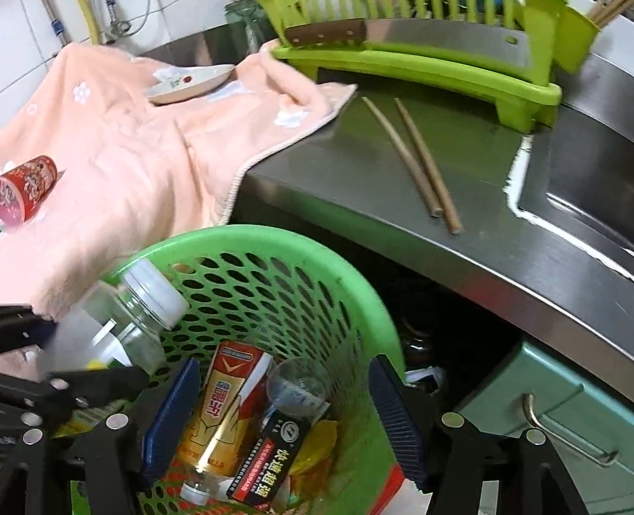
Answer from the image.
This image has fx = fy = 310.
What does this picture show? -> A robot gripper is over a green plastic basket holding discarded packaging, beside a metal kitchen counter with a sink, a green dish rack and a pink cloth.
Determine whether the green basket at (262, 240) is positioned at a distance of less than 13 inches from the camera. True or false? -> true
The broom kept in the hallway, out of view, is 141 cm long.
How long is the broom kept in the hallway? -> The broom is 141 cm long.
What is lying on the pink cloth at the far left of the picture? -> It is a red can lying on its side.
Let me know whether the surface at (456, 256) is farther from the camera than 9 inches. True or false? -> false
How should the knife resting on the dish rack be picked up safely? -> By the handle, avoiding the blade
Work out whether the surface at (316, 197) or the surface at (508, 101) is the more distant one. -> the surface at (508, 101)
